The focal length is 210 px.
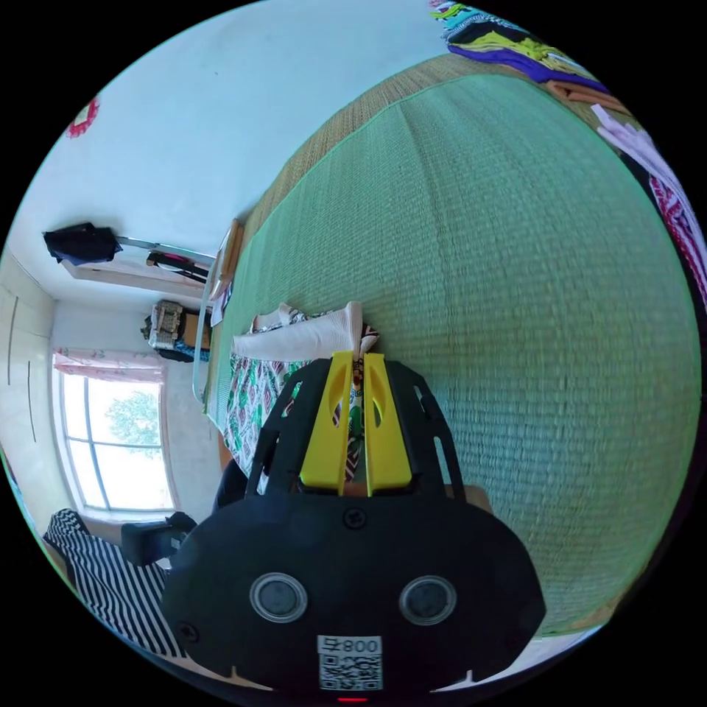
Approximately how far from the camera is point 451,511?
0.147 feet

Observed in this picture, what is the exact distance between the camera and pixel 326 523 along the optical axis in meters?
0.043

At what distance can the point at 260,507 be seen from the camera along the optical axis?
4.5cm

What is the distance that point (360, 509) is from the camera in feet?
0.152

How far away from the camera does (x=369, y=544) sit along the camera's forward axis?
39mm

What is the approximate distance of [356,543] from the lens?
39mm

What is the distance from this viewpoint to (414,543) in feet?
0.127

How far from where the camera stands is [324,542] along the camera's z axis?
39mm
